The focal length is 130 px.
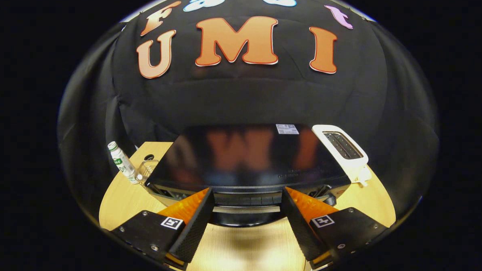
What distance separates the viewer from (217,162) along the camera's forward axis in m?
0.193

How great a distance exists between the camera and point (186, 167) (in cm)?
18.3

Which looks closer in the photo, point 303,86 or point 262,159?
point 262,159

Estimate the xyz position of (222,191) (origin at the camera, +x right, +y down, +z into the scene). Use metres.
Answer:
(-0.023, 0.077, 0.145)

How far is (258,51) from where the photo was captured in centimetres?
43.3

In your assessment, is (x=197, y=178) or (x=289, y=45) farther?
(x=289, y=45)

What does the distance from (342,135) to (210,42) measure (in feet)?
2.076

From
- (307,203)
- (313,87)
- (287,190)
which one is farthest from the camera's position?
(313,87)

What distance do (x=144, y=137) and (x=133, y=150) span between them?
0.162 metres

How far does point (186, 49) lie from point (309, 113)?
26.58 inches

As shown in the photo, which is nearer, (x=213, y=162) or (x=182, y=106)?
(x=213, y=162)

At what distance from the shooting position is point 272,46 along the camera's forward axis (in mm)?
413

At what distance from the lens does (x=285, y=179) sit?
154mm

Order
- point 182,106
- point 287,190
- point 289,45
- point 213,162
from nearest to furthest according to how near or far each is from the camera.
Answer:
1. point 287,190
2. point 213,162
3. point 289,45
4. point 182,106

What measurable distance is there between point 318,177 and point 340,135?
0.833ft

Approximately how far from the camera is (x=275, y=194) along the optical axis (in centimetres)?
14.1

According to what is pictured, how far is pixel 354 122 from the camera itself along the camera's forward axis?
1.812ft

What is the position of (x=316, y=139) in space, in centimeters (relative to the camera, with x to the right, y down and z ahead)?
(15.4, 0.8, 23.9)

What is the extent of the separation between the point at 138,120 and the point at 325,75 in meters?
1.139

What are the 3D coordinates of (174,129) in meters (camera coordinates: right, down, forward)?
(-0.389, -0.042, 0.702)

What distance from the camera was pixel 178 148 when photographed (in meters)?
0.231

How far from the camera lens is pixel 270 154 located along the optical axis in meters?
0.205
